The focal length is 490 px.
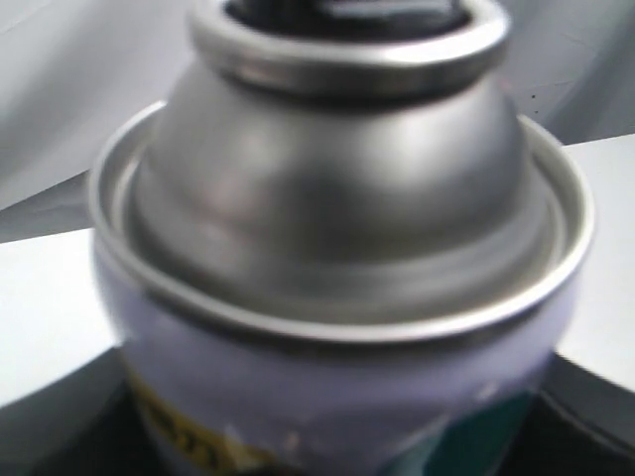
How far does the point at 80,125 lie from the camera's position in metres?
0.61

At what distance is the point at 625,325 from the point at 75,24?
600 millimetres

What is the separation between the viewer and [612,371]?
0.34 m

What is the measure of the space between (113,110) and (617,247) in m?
0.57

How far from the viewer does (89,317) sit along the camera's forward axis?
35.9 centimetres

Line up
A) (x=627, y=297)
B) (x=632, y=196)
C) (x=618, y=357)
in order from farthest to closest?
(x=632, y=196) > (x=627, y=297) > (x=618, y=357)

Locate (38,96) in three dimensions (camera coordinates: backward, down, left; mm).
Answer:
(-571, -138, 321)

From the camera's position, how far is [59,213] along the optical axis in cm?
68.7

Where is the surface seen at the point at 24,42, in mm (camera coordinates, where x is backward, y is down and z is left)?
(-532, -188, 314)

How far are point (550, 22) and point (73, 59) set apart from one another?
700 mm

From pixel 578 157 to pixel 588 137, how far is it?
0.54 metres

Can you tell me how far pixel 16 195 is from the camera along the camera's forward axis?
641 millimetres

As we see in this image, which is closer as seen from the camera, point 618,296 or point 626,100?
point 618,296

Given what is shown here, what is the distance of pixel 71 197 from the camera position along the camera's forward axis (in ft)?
2.23

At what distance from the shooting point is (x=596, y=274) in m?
0.41

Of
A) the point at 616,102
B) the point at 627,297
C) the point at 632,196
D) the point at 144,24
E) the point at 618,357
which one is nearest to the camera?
the point at 618,357

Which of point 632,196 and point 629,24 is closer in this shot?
point 632,196

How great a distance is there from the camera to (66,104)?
0.59 metres

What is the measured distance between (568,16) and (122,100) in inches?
27.23

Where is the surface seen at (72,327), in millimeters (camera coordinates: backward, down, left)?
(-352, 80, 173)

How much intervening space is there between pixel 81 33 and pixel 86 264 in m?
0.29

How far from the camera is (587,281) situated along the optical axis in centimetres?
40.6
